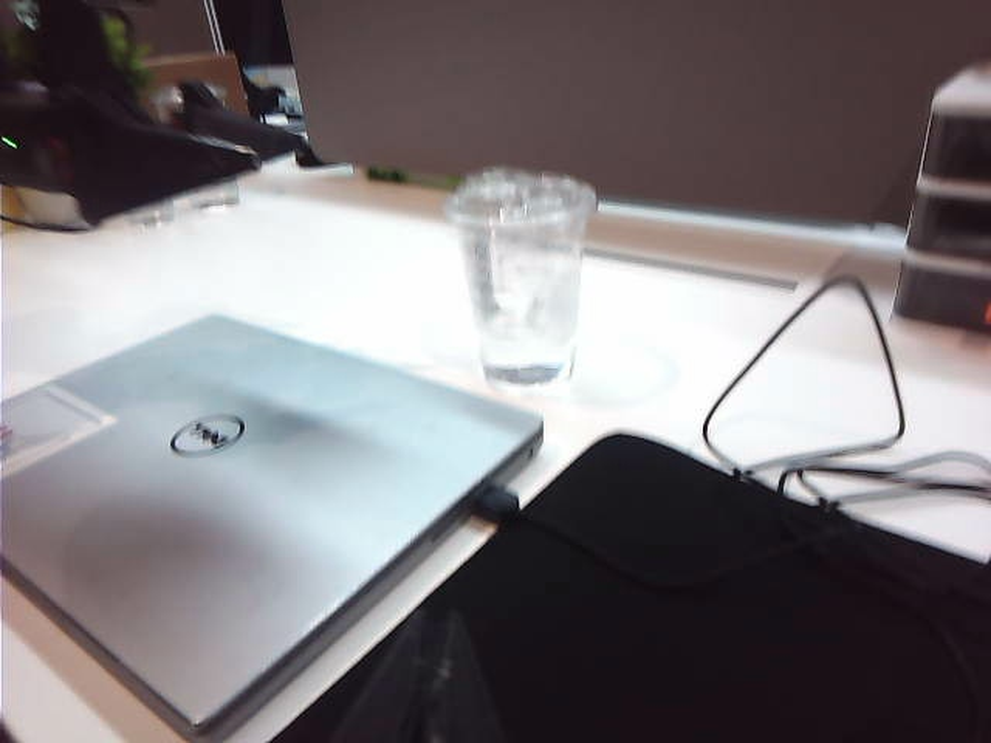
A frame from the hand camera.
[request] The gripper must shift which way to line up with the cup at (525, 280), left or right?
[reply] Right
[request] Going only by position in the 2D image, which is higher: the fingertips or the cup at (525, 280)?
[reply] The cup at (525, 280)
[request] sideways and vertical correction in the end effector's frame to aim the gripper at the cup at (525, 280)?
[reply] 15 millimeters to the right, then 93 millimeters down
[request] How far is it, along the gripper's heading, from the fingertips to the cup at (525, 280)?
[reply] 325 millimeters
